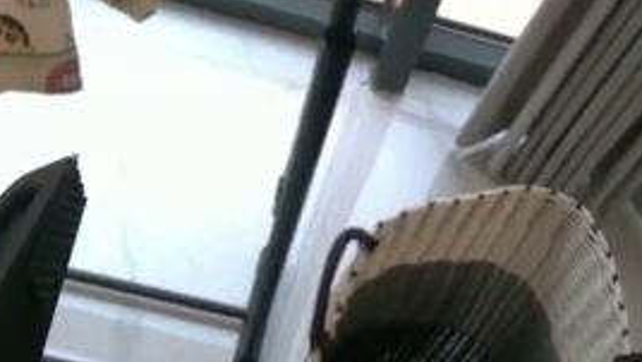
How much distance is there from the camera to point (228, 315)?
1160 millimetres

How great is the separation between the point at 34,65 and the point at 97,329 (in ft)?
1.90

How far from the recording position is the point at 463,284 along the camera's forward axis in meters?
1.00

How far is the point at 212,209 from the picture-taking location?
4.066 ft

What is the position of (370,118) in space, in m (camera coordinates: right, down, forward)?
(0.086, -0.108, 1.363)

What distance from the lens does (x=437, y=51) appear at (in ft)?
4.63

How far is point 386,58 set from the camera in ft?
4.42

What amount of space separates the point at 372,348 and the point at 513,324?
19.4cm

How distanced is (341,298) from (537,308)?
0.32 m

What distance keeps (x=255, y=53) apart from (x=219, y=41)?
6.7cm

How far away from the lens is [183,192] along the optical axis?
48.93 inches

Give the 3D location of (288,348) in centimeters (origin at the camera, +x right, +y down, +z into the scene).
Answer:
(-4.9, 25.5, 117.2)

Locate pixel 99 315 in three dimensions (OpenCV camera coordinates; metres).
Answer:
(-0.329, 0.200, 1.146)

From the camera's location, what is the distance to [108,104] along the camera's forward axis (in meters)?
1.29

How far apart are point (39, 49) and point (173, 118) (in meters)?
0.64

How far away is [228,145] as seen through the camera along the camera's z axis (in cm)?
129.3

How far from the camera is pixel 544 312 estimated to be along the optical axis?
3.139 ft

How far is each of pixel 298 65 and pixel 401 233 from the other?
1.950 feet
